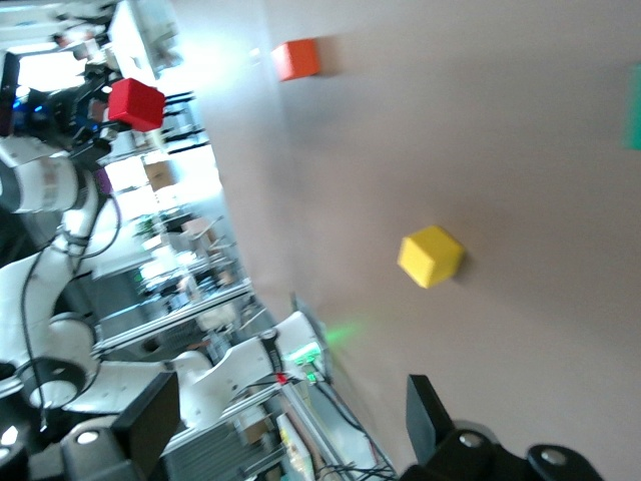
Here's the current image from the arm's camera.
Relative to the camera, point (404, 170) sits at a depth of 49 cm.
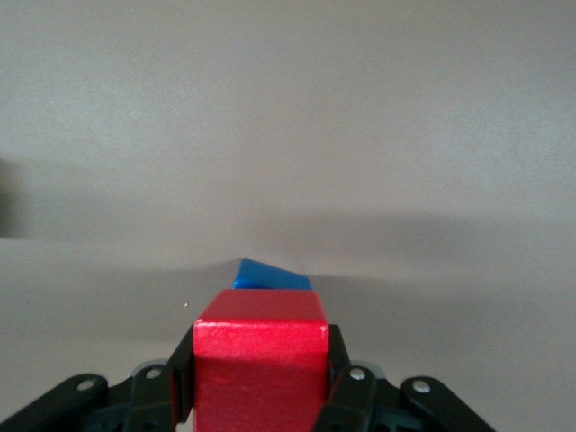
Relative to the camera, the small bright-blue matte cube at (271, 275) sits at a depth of 23 cm.
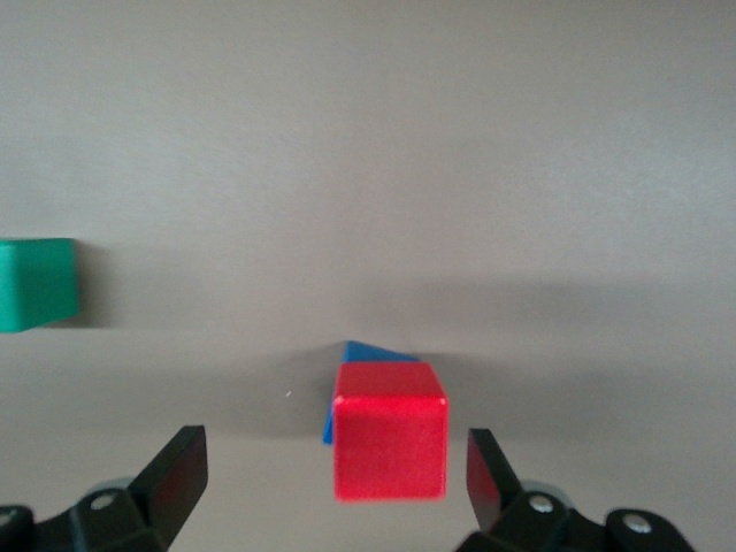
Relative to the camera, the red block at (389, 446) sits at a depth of 19 cm.
